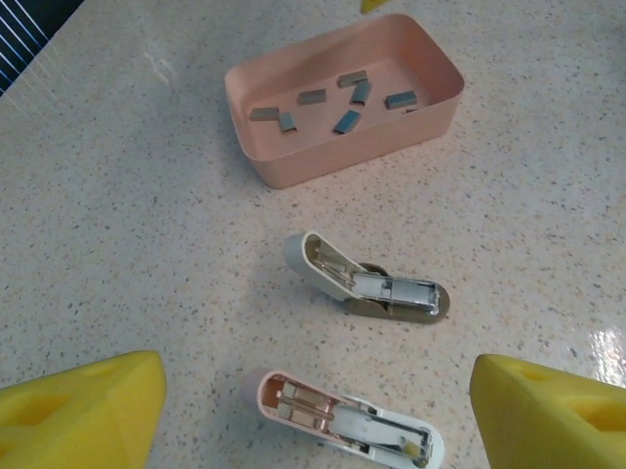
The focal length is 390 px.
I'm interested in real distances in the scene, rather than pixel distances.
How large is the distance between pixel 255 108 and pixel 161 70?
158 millimetres

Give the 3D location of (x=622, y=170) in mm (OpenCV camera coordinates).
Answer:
(227, -47, 284)

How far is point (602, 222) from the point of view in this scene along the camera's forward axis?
266mm

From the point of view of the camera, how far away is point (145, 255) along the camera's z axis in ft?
1.03

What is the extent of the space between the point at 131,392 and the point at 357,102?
0.33 m

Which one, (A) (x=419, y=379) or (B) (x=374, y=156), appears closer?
(A) (x=419, y=379)

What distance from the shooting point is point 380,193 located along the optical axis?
30.9 centimetres

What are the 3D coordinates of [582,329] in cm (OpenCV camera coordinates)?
(16.2, 5.7, 23.3)

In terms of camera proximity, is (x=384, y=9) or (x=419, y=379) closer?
(x=419, y=379)

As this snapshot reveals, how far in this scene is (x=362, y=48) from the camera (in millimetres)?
375

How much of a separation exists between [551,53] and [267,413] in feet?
1.29

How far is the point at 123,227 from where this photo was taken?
33.4 cm

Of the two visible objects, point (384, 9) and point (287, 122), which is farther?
point (384, 9)

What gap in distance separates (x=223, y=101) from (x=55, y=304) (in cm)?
24.3

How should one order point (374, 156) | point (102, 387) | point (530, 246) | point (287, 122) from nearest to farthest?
point (102, 387) → point (530, 246) → point (374, 156) → point (287, 122)

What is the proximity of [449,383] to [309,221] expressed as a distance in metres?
0.15

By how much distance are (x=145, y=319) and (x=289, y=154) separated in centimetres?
16.1

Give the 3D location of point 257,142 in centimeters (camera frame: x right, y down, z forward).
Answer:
(-5.1, -8.5, 35.9)

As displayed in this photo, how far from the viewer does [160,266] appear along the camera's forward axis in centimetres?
30.6

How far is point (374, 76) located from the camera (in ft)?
1.25

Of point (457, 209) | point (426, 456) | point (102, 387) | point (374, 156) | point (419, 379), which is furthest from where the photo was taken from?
point (374, 156)

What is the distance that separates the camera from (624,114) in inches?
12.19

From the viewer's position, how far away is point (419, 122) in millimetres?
300
